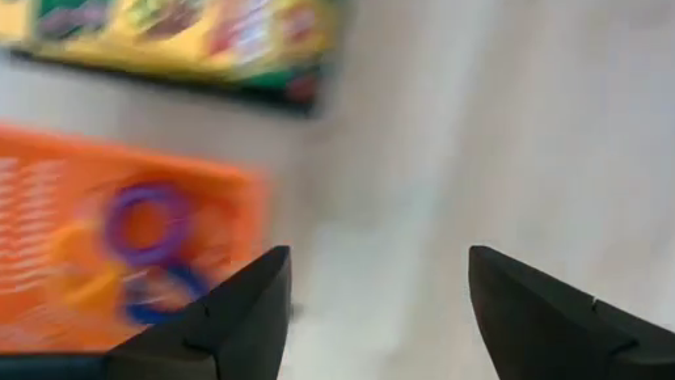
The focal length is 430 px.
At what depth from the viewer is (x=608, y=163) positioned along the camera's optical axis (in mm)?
351

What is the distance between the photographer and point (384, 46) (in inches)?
14.48

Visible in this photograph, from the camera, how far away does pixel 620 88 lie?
0.35 metres

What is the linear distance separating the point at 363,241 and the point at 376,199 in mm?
39

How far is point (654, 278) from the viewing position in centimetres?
35.2

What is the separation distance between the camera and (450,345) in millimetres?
375

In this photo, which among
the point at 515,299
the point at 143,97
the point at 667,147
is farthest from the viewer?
the point at 143,97

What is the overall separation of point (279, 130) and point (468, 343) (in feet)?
0.83

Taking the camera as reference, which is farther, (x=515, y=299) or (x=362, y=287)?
(x=362, y=287)

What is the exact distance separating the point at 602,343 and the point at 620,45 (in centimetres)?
37.3

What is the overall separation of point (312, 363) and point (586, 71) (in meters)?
0.35

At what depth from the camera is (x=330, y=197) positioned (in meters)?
0.38

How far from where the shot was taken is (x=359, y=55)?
371 millimetres

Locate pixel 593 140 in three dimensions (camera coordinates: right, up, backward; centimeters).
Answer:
(21.4, 4.1, -35.2)

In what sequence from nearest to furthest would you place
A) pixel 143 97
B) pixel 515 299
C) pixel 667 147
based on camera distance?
pixel 515 299, pixel 667 147, pixel 143 97

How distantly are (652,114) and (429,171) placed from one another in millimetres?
187

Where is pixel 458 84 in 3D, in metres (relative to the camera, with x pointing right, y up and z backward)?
(0.103, 0.091, -0.362)

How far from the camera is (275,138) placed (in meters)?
0.38

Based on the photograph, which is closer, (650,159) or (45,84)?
(650,159)

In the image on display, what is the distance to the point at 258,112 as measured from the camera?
0.38 meters

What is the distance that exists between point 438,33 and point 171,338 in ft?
1.17

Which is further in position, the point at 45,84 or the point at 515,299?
the point at 45,84

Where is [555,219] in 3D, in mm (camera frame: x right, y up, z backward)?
(185, -25, -359)
